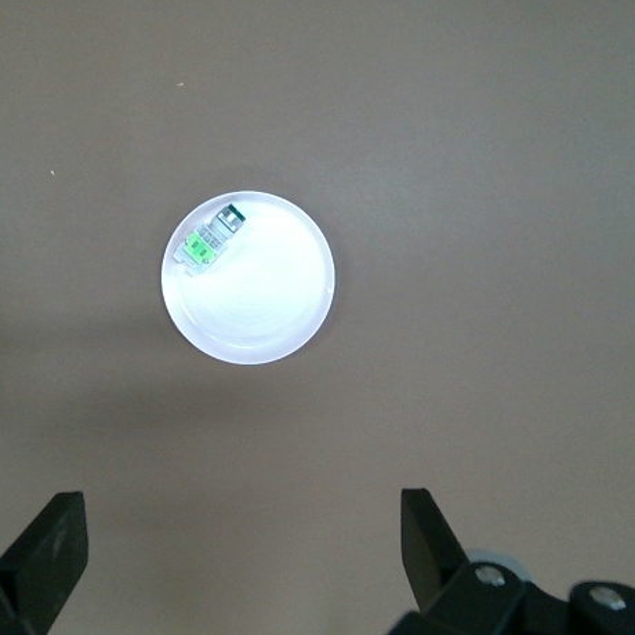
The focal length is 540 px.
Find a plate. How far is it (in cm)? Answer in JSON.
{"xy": [258, 303], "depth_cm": 58.5}
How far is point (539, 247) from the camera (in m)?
0.579
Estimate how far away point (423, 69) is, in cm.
55.9
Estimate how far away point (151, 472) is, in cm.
60.8
